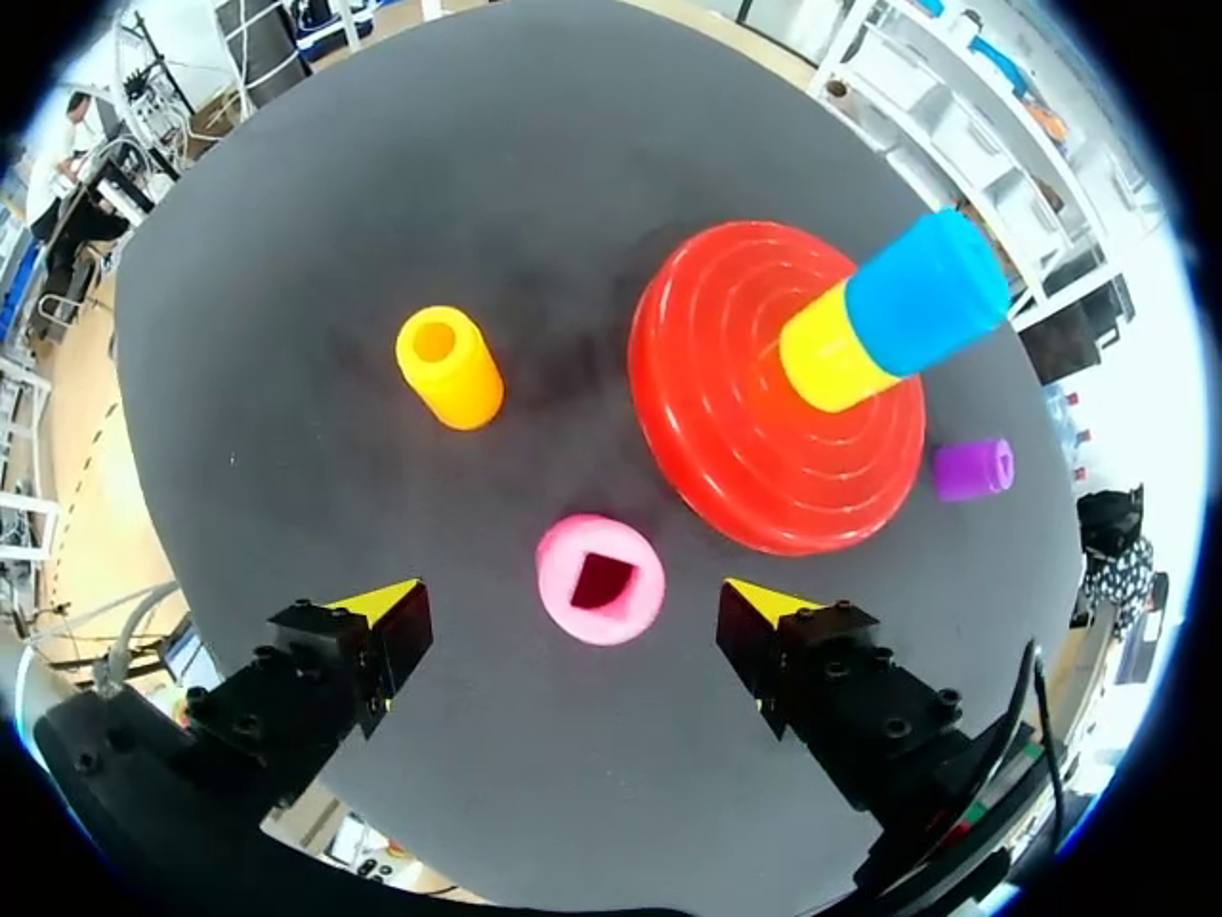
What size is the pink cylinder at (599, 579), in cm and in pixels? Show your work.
Physical size: about 3.4 cm
Endpoints: (539, 579), (663, 579)
Size in the image = 663 - 539 = 124 px
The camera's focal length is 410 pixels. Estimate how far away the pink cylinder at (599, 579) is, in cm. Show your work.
Distance from the camera = focal length * physical size / size in the image = 410 * 3.4 / 124 = 11.2 cm
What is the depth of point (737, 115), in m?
0.223
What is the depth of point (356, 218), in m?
0.178
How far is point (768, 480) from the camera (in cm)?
14.6
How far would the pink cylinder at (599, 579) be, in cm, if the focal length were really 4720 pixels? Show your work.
Distance from the camera = focal length * physical size / size in the image = 4720 * 3.4 / 124 = 129.4 cm
